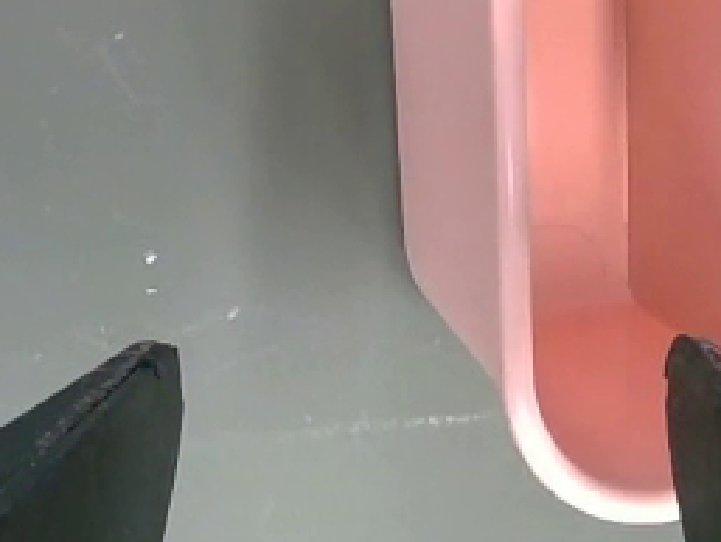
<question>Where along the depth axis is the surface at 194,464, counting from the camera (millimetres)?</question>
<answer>242 millimetres.</answer>
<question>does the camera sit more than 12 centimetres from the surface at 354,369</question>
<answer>Yep.</answer>
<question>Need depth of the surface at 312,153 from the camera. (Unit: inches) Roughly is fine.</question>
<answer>9 inches.</answer>
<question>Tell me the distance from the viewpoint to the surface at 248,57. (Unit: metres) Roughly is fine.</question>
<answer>0.22 metres.</answer>
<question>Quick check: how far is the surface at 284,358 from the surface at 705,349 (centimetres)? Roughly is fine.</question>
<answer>12 centimetres.</answer>
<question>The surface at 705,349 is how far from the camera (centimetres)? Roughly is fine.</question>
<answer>14 centimetres.</answer>
